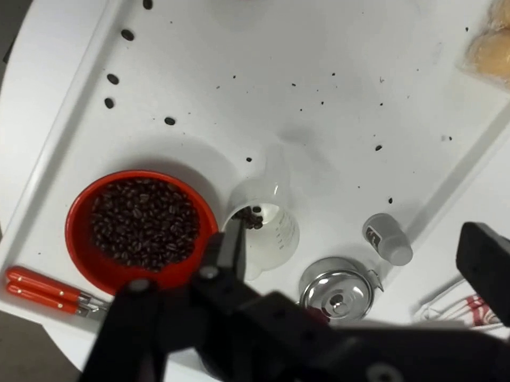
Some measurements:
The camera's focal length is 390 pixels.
Question: If I poke the grey shaker on its left side, will it slide toward the centre of the photo? Return JSON.
Answer: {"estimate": "no"}

Question: If someone named the wrong side of the grey shaker for the jug from the camera's view, which side would the error say: right or left? Return JSON.
Answer: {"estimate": "right"}

